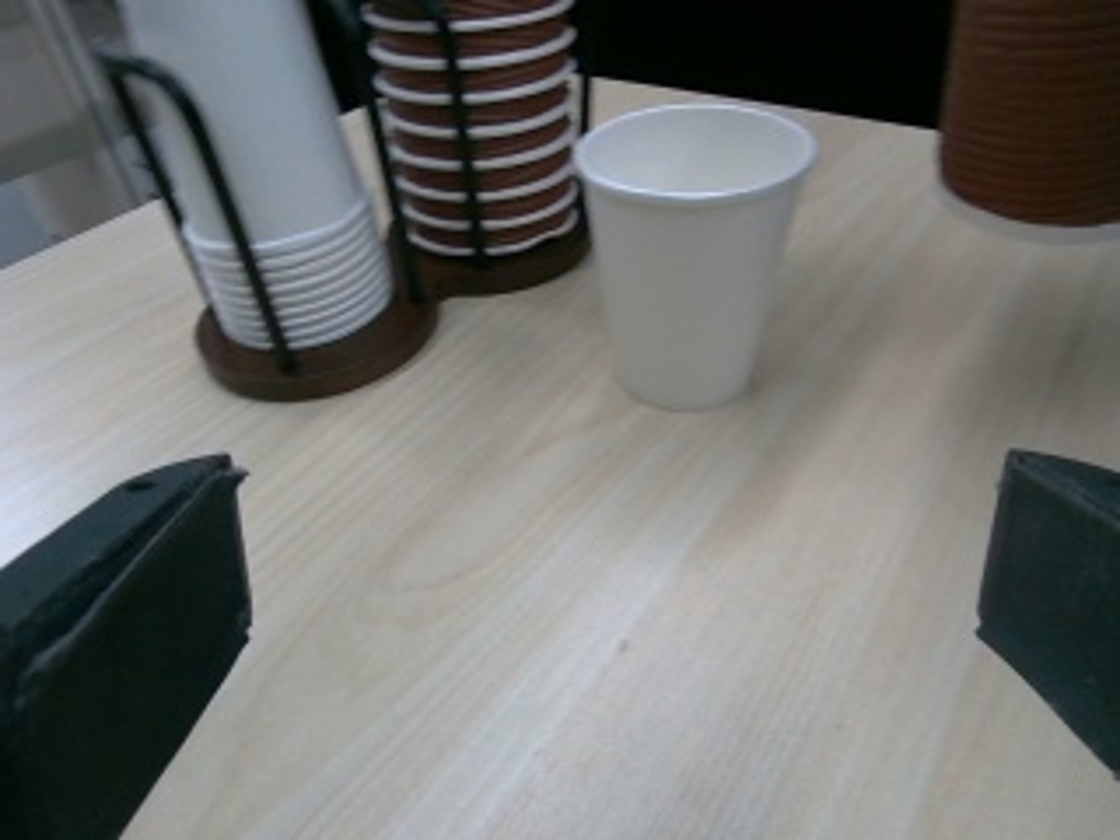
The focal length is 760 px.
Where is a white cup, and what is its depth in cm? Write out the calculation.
Location: (691, 166)
Endpoints: (694, 106), (694, 407)
Span in the image = 407 − 106 = 301 px
Actual span ≈ 10.8 cm
Distance from the camera = focal length × actual span / span in the image = 760 × 10.8 / 301 = 27.3 cm
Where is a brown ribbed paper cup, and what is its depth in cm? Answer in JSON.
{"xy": [1065, 64], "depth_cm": 18.6}
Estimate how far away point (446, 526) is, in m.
0.249
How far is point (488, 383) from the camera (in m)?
0.306
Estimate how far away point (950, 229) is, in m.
0.374
